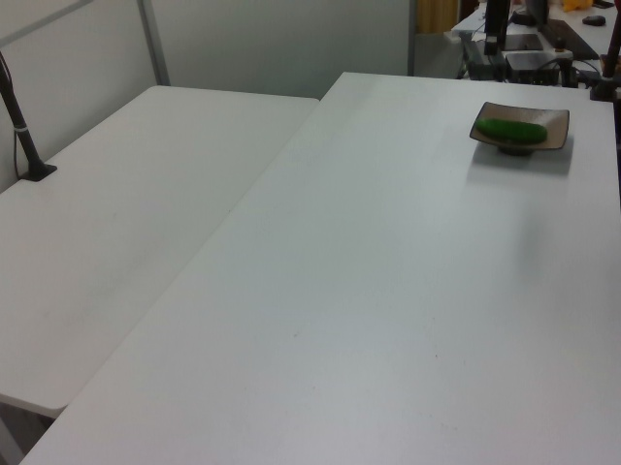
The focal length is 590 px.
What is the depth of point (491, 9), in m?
0.986
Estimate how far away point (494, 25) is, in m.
1.108
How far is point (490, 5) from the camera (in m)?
0.983
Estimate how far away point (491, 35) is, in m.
1.022
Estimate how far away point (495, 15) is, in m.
0.989
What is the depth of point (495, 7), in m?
0.983
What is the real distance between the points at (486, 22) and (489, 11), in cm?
1.9
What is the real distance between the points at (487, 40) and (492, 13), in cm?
5.3
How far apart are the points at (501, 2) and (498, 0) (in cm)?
0.6
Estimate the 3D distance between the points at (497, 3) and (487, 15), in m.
0.024
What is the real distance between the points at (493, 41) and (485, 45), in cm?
1.8
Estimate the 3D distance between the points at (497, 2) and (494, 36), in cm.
6.1
